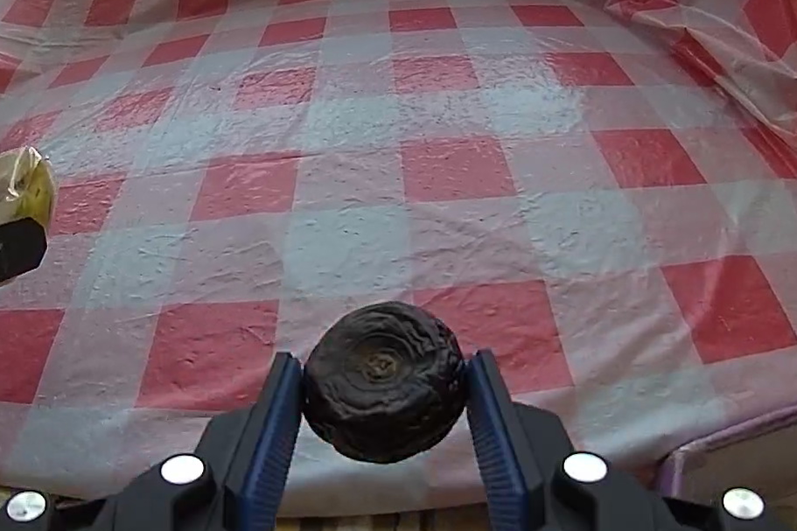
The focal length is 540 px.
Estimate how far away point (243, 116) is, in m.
0.348
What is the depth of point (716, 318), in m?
0.200
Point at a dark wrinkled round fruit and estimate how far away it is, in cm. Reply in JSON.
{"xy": [386, 376], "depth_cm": 11.4}
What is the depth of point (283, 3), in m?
0.523
